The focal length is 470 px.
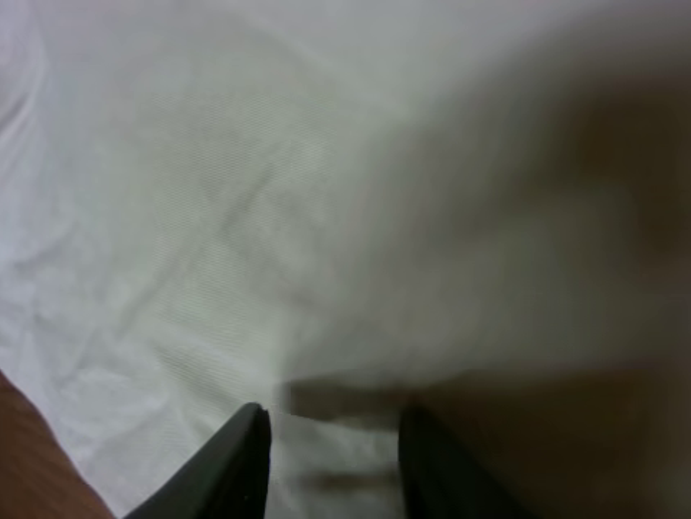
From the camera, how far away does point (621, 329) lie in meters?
0.10

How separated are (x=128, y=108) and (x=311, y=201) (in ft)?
0.28

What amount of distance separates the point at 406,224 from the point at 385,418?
55mm

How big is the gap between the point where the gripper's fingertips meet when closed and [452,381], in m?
0.04

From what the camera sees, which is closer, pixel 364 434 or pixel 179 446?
pixel 364 434

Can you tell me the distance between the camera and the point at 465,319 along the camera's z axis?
0.12 meters

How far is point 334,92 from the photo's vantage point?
126 millimetres

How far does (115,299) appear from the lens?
187mm

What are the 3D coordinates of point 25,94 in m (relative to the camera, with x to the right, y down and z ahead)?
(-0.142, -0.073, 0.201)

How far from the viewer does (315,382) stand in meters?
0.14

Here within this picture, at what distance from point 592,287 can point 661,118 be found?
3.6 cm

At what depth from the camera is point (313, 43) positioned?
128mm

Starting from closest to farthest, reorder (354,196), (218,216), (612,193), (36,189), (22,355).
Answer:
(612,193) → (354,196) → (218,216) → (36,189) → (22,355)

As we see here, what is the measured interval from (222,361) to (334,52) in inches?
4.15

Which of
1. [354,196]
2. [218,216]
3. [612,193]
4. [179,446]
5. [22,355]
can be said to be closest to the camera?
[612,193]

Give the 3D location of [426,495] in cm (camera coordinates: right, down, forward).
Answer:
(1.3, 3.7, 7.3)

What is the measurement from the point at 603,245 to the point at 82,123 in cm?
18.8

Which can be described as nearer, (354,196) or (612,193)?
(612,193)

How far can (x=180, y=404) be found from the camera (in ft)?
0.57

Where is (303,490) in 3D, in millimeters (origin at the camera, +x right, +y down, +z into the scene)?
(-14, 75, 150)

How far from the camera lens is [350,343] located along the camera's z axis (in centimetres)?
13.4

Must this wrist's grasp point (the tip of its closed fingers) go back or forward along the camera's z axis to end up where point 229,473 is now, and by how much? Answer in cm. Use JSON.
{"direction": "back", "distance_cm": 3.0}

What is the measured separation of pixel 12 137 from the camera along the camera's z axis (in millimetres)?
211

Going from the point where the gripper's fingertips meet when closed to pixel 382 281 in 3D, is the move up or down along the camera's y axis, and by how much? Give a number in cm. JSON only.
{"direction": "up", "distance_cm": 2.8}

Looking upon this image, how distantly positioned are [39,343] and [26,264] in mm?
39

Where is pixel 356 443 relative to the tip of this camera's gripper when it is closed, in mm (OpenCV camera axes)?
(6, 20, 43)
